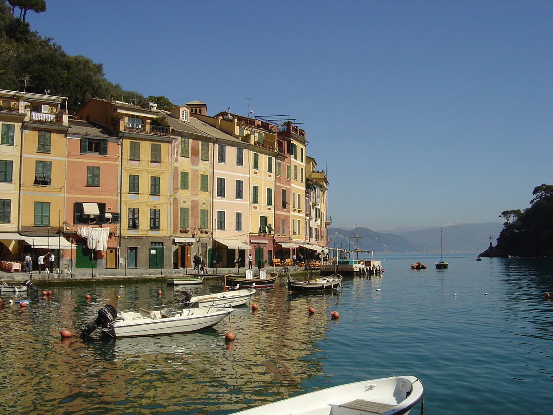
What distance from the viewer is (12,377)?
48.9 feet

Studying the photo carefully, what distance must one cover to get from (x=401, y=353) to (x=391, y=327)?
6.25 meters

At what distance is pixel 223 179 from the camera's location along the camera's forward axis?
176 feet

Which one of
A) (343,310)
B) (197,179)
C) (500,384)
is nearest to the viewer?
(500,384)

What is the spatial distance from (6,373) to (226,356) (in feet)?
22.7

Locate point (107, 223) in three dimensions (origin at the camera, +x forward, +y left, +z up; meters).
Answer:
(45.50, 15.15, -1.46)

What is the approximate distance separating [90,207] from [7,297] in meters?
14.5

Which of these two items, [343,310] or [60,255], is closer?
[343,310]

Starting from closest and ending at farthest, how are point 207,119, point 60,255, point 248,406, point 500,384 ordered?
point 248,406, point 500,384, point 60,255, point 207,119

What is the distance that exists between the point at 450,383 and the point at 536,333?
1124cm

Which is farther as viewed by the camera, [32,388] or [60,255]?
[60,255]

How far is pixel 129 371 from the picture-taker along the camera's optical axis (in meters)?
15.8

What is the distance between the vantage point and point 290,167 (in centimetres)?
6425

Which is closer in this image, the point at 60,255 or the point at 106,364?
the point at 106,364

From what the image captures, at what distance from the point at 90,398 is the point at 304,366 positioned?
22.1 feet

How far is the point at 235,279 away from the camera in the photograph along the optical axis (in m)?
40.2

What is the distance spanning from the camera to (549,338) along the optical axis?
887 inches

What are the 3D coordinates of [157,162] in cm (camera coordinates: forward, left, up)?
(4828, 1131, 426)

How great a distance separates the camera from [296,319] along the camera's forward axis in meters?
26.9

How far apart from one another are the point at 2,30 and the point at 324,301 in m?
66.6

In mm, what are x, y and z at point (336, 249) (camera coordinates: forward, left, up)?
(67188, -7943, -5508)

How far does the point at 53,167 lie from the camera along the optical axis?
4347cm

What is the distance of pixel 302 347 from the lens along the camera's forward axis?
19.7 metres
